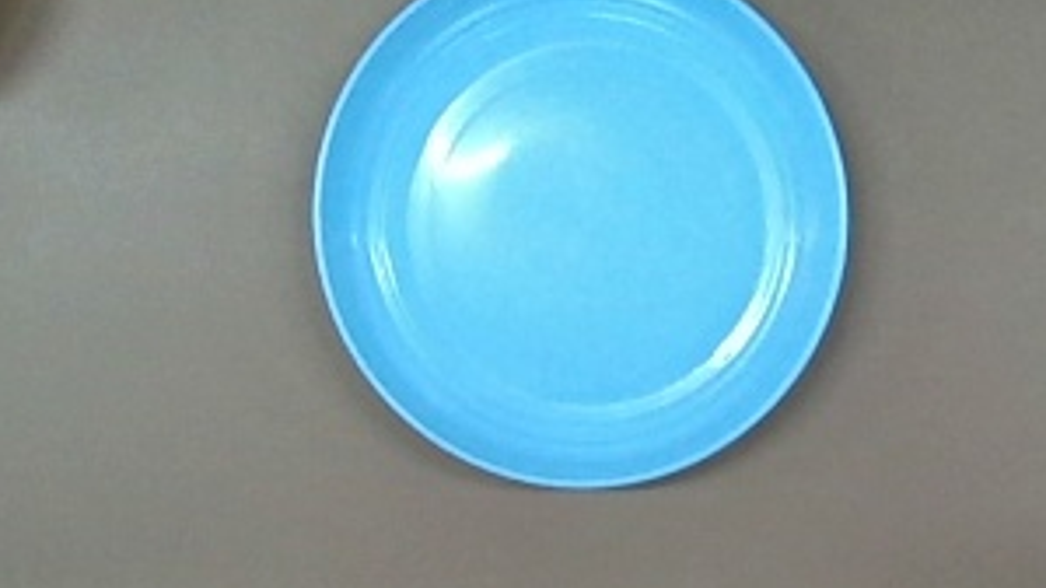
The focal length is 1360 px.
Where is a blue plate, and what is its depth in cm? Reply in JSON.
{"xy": [582, 211], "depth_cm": 51.9}
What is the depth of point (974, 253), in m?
0.525
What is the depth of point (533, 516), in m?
0.545
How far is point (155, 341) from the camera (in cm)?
53.5
